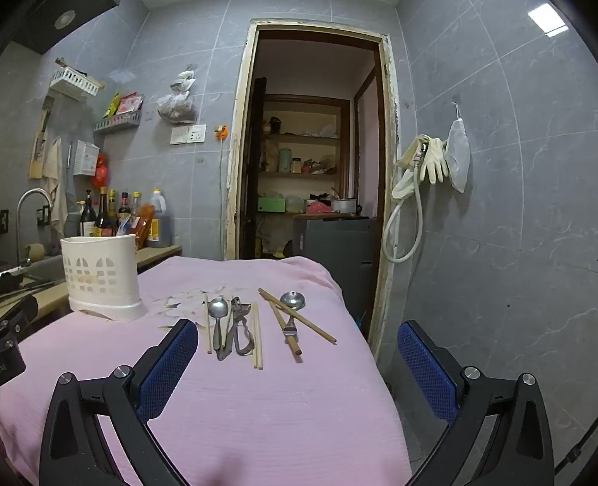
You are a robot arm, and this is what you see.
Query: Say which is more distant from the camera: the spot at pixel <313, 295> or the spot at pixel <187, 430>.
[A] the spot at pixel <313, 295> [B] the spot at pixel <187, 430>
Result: [A]
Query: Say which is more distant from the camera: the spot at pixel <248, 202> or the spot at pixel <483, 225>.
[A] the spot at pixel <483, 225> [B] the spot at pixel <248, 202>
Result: [B]
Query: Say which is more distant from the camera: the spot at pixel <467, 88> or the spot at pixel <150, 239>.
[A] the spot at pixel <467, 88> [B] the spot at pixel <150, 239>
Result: [B]
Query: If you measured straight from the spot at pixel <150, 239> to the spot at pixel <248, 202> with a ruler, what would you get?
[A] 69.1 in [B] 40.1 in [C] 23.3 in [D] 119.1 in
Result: [B]
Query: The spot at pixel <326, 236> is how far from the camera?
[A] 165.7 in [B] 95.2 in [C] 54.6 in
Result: [C]
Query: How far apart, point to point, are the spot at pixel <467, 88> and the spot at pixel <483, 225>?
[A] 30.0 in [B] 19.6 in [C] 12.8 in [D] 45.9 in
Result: [B]
